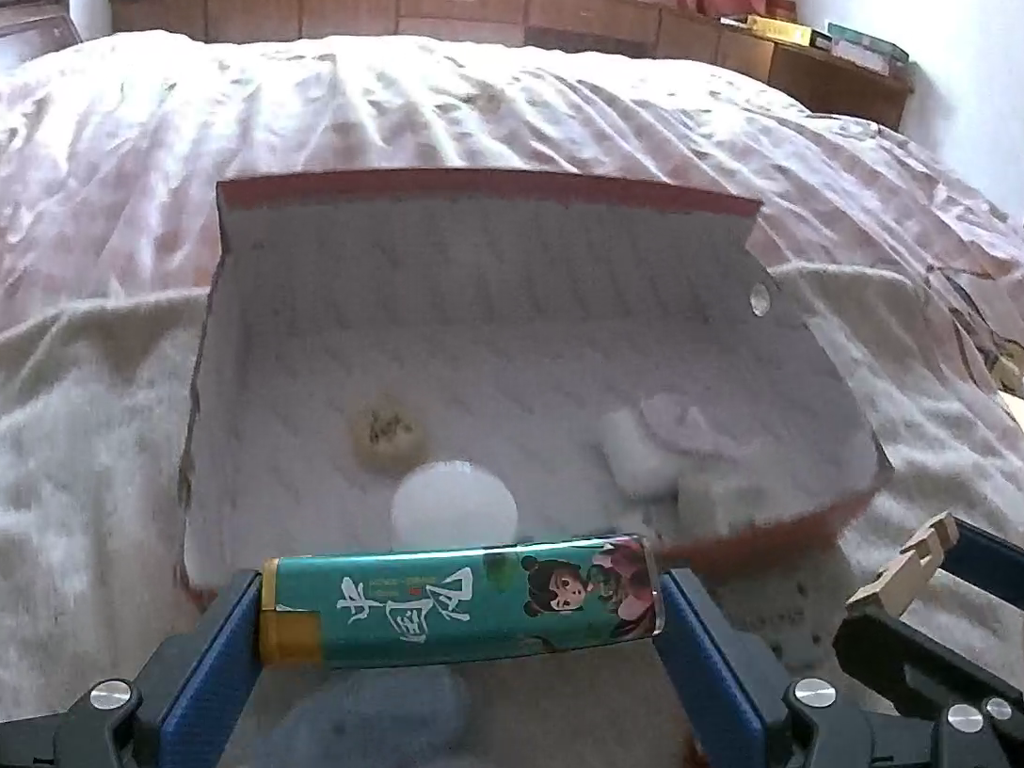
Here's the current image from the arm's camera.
Grasp planning: width of the teal tin in millimetres?
22
please estimate depth for the teal tin
Give it in millimetres.
105
